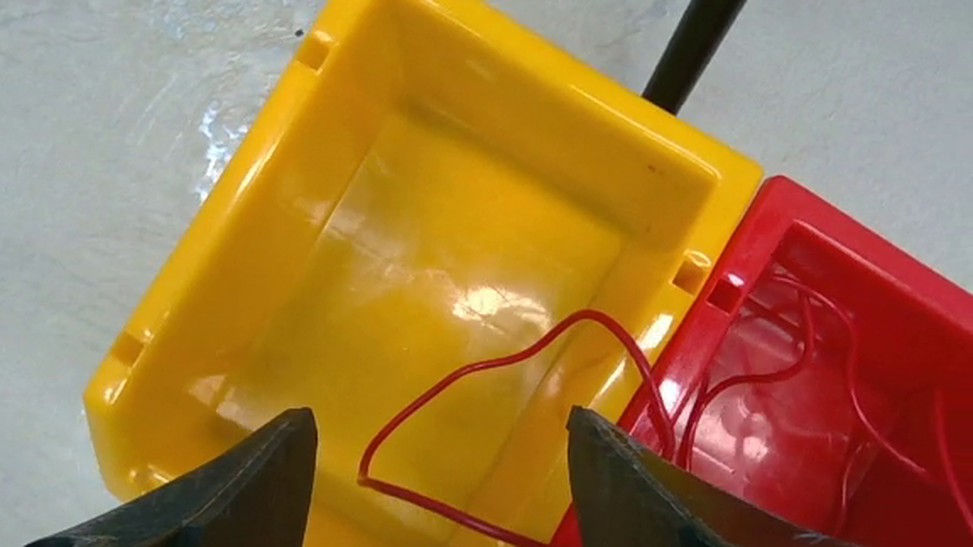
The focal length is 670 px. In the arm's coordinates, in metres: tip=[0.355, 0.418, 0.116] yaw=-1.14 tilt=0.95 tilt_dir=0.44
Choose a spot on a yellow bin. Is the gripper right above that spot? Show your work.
Yellow bin: pixel (441, 186)
Going straight down, the gripper lands at: (444, 412)
Gap right in the image ≈ 0.000 m
Gap up in the image ≈ 0.083 m
Image right, in the arm's axes = (cos(yaw), sin(yaw)) = (cos(-1.14), sin(-1.14)) = (0.418, -0.909)
Image up, in the arm's axes = (-sin(yaw), cos(yaw)) = (0.909, 0.418)
Move = gap right × image right + gap up × image up = 0.000 × (0.418, -0.909) + 0.083 × (0.909, 0.418) = (0.075, 0.035) m
New position = tip + move = (0.355, 0.418) + (0.075, 0.035) = (0.430, 0.453) m
Length of the move = √(0.075² + 0.035²) = 0.083 m
Lined up (within 0.02 m)? 0.083 ≥ 0.02, so no
